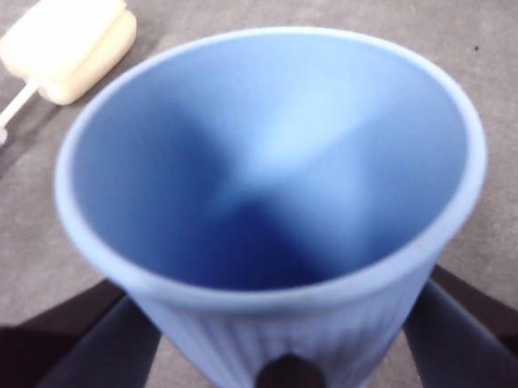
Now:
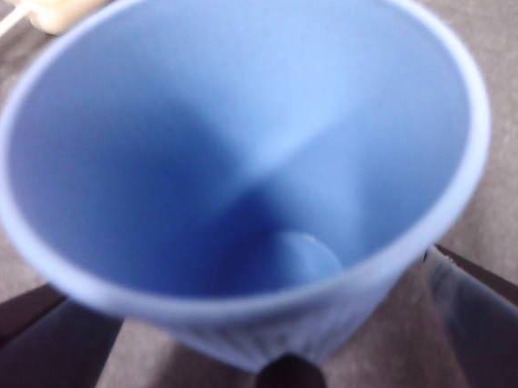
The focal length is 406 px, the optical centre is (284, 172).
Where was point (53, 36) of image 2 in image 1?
[63, 106]
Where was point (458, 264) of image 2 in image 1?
on the gripper
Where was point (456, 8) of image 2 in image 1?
[464, 68]
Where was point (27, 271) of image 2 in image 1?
hidden
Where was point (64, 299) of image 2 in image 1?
on the gripper
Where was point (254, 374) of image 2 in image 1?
out of view
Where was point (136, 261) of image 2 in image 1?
on the gripper
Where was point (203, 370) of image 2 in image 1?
out of view
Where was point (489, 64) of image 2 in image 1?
[498, 136]
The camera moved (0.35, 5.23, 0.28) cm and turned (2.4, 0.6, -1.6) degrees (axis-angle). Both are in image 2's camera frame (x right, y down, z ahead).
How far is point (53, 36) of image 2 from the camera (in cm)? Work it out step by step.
Match in image 1: (63, 106)
Lens distortion: small
Corrected for the turn = (63, 106) rotated by (-2.4, -0.6, 1.6) degrees = (61, 117)
Parallax in y = 117 − 36 = 81 px
Pixels from centre = 117 − 172 = -55 px
Depth = (focal length × move down − pixels from centre × move ahead) ÷ parallax = (406 × 5.23 − (-55) × 0.28) ÷ 81 = (2123.38 − (-15.4)) ÷ 81 = 2138.78 ÷ 81 = 26.4 cm
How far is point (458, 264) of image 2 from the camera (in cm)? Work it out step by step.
Match in image 1: it moves with the camera, so can't triangulate
Depth ≈ 11.3 cm
